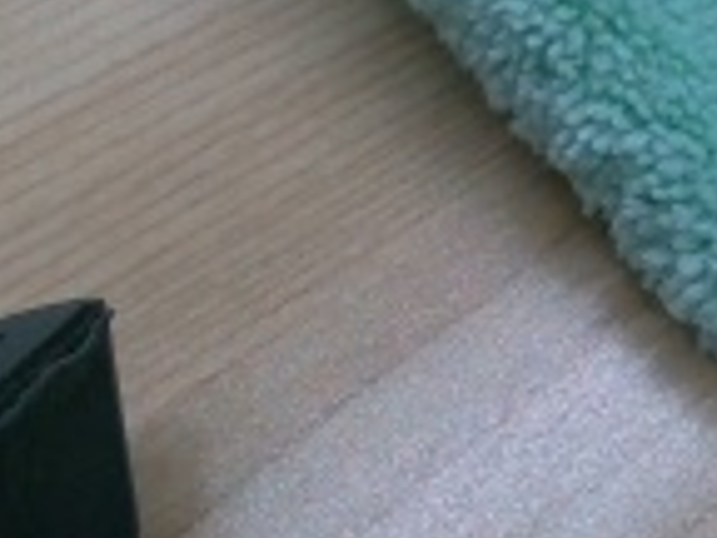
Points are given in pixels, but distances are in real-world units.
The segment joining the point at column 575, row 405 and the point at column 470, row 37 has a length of 3.8 centimeters.
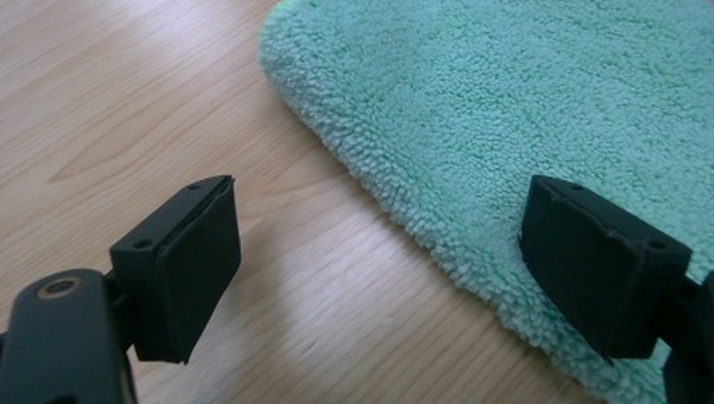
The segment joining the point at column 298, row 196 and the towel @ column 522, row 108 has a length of 7.3 centimeters.
